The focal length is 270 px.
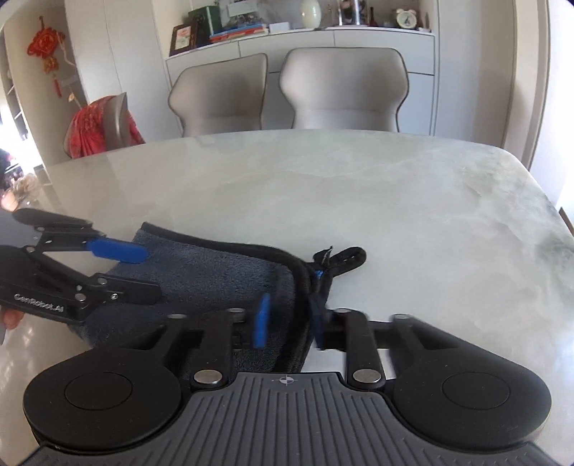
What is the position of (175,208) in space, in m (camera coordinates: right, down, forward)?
(-0.154, -0.044, 0.333)

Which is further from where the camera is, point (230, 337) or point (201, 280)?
point (201, 280)

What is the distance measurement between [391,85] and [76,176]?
41.16 inches

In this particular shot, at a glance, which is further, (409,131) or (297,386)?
(409,131)

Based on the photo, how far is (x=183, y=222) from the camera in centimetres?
30.5

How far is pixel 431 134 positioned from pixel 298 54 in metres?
0.71

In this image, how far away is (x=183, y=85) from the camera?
0.91 metres

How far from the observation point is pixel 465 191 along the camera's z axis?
0.29 meters

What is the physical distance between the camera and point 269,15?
3.465 ft

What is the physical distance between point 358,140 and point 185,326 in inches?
16.62

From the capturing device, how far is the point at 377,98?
0.83 meters

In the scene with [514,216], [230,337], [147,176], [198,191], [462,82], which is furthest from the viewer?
[462,82]

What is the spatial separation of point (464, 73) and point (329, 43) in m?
0.61

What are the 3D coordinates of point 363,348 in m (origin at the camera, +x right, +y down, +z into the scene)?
(0.021, 0.031, 0.070)

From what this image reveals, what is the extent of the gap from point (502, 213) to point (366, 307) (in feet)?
0.75

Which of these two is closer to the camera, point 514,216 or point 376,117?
point 514,216

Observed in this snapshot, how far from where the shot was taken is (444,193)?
0.960ft

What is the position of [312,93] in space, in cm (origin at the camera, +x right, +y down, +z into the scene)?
(8.0, -54.3, 87.2)

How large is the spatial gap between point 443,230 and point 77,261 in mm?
475

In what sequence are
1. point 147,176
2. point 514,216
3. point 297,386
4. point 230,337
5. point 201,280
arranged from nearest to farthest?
point 297,386, point 230,337, point 201,280, point 514,216, point 147,176

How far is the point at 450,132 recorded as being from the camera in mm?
1027

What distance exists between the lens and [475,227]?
0.805ft

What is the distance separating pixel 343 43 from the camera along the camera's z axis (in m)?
0.86
